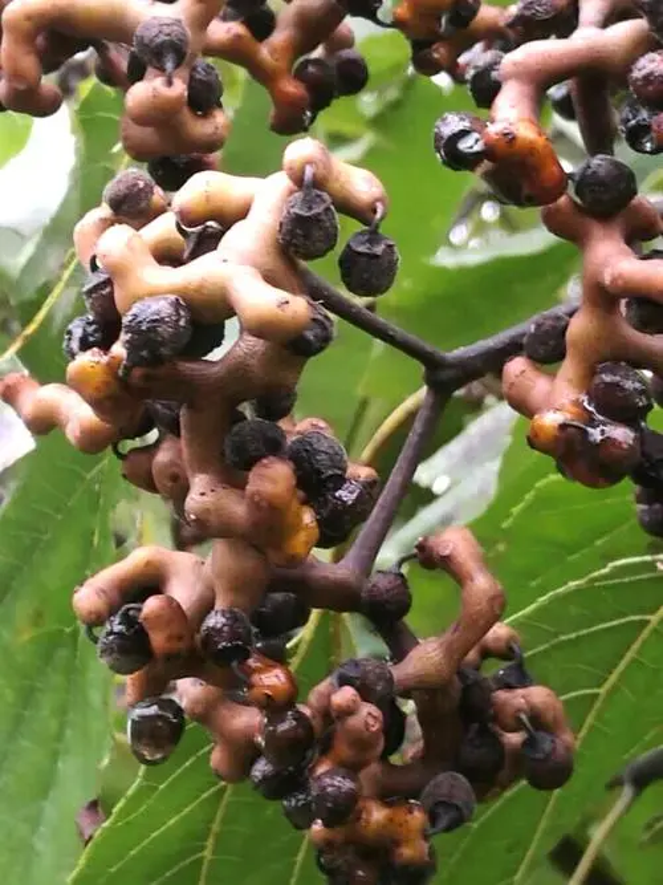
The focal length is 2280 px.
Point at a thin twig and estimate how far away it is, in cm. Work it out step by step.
Location: (395, 486)
Endpoints: (356, 571), (439, 392)
Apparent size = sqrt((439 - 356)^2 + (571 - 392)^2) = 197 px
True size ≈ 2.2 cm
Depth = focal length * true size / apparent size = 2280 * 2.2 / 197 = 25.5 cm
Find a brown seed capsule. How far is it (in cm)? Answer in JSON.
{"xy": [308, 224], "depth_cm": 21.5}
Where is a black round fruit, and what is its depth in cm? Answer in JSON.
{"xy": [155, 331], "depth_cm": 20.8}
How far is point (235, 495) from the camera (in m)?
0.218
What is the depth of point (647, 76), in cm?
22.6
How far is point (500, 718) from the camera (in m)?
0.245
